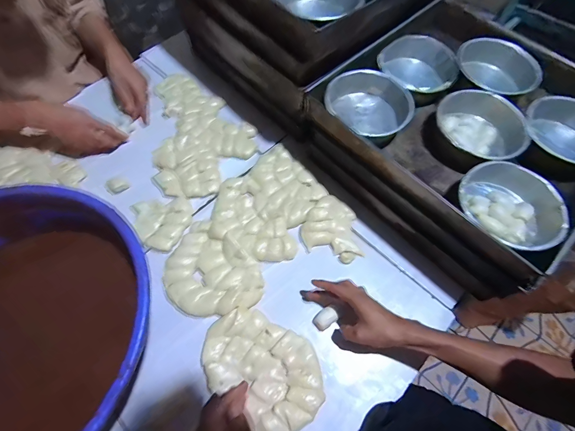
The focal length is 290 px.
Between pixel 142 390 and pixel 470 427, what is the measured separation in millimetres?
482

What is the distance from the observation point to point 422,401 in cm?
44.6

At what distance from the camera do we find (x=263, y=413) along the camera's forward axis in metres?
0.429

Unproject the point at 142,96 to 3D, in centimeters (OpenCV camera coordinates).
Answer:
(-33.8, -27.7, 67.9)

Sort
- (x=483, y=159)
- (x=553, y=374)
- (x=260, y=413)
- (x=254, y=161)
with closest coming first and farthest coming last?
(x=553, y=374) < (x=260, y=413) < (x=483, y=159) < (x=254, y=161)

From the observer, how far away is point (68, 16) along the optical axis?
68.3cm

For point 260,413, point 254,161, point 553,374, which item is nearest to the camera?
point 553,374

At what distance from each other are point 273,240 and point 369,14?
0.446 metres

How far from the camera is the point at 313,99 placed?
51.6cm

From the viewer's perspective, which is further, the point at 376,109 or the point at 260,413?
the point at 376,109

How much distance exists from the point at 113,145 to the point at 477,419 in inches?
32.47

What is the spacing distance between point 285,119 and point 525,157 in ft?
1.560

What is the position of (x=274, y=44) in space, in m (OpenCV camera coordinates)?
(-0.024, -0.306, 0.519)

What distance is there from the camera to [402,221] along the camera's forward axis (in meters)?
0.547

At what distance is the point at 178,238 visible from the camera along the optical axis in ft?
1.893

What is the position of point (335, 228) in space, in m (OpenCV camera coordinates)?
(0.096, 0.026, 0.583)

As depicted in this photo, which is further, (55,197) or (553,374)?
(55,197)

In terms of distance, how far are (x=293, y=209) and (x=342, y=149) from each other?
15.3 cm

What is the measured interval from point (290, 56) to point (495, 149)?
413mm

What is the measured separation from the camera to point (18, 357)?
0.538 meters

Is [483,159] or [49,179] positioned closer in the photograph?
[483,159]

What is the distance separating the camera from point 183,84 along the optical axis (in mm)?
745

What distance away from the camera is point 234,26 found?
575 mm
